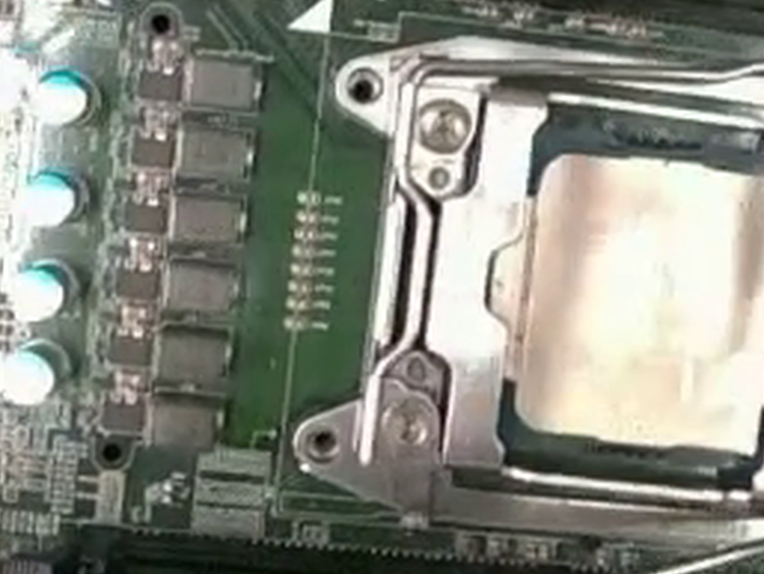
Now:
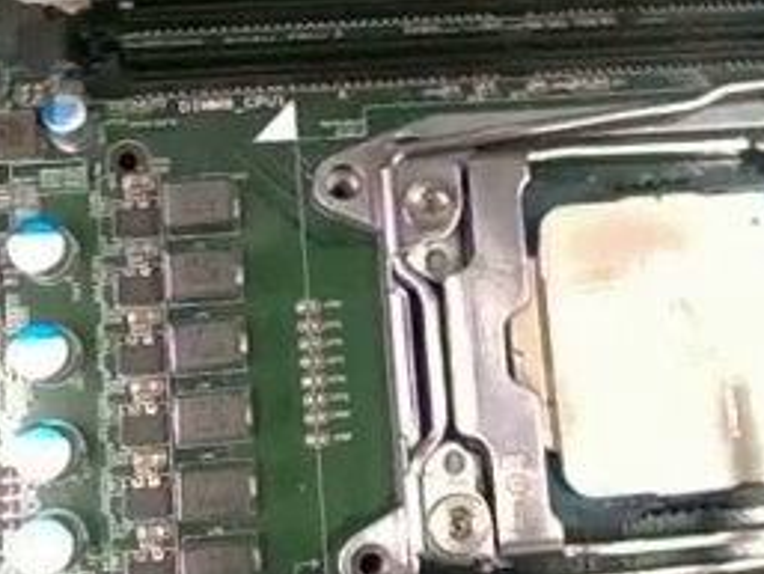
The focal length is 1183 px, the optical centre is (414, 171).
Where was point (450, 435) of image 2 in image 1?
[418, 346]
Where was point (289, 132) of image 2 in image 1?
[323, 24]
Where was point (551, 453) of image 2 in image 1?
[508, 382]
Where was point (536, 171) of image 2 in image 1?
[554, 112]
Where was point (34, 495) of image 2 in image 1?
[26, 326]
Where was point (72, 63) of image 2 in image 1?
out of view
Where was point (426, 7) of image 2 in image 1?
out of view
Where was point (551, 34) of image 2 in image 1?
out of view
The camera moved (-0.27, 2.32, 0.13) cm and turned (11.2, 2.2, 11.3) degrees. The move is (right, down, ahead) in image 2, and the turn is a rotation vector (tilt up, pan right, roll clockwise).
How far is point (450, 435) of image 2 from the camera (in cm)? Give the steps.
Same point in image 1: (418, 346)
Lens distortion: small
Without the rotation = (418, 346) rotated by (-11.2, -2.2, -11.3) degrees = (431, 591)
Parallax in y = 591 - 435 = 156 px
Pixels from centre = 591 - 171 = 420 px
Depth = (focal length * move down - pixels from centre * move ahead) / parallax = (1183 * 2.32 - 420 * 0.13) / 156 = (2744.56 - 54.6) / 156 = 2689.96 / 156 = 17.2 cm
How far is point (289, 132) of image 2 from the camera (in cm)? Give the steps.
Same point in image 1: (323, 24)
Lens distortion: small
Without the rotation = (323, 24) rotated by (-11.2, -2.2, -11.3) degrees = (273, 280)
Parallax in y = 280 - 132 = 148 px
Pixels from centre = 280 - 171 = 109 px
Depth = (focal length * move down - pixels from centre * move ahead) / parallax = (1183 * 2.32 - 109 * 0.13) / 148 = (2744.56 - 14.17) / 148 = 2730.39 / 148 = 18.4 cm
